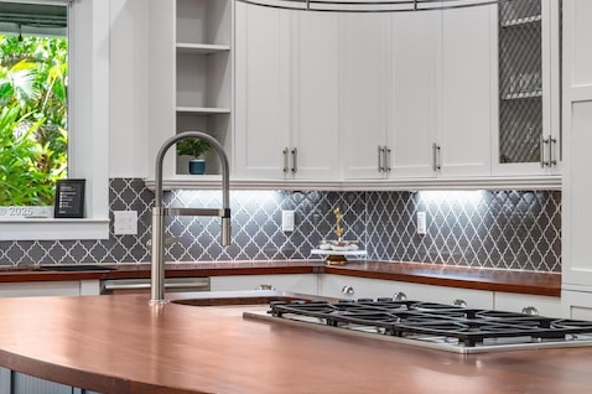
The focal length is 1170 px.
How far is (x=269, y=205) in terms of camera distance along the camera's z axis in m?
6.35

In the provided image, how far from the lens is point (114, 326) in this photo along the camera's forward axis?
3033 mm

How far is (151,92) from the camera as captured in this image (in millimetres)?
5996

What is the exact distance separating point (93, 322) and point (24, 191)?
302 cm

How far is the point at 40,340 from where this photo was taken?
8.94ft

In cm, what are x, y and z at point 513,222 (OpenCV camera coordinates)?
(102, 12, 553)

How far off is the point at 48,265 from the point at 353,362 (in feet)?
12.1

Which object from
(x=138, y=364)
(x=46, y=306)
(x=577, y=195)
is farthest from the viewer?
(x=577, y=195)

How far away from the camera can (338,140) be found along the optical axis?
241 inches

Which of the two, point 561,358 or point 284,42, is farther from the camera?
point 284,42

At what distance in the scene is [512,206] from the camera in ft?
18.1

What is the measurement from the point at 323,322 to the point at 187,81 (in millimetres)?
3313

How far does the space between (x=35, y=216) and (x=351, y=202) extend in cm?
177

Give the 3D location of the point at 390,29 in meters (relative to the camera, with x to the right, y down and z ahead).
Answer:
(0.47, -0.83, 5.84)

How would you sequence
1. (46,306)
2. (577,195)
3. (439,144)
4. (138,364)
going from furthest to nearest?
(439,144) > (577,195) > (46,306) > (138,364)

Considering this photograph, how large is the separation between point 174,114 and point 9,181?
36.6 inches

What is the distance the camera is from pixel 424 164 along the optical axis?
5607 millimetres

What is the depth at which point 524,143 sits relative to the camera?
5011 millimetres

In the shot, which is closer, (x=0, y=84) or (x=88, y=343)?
(x=88, y=343)

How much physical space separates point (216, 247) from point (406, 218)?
1.03m

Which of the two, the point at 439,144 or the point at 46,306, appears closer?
the point at 46,306

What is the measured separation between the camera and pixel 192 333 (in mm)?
2837

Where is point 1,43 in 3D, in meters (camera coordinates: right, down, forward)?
(-1.51, -0.78, 5.98)
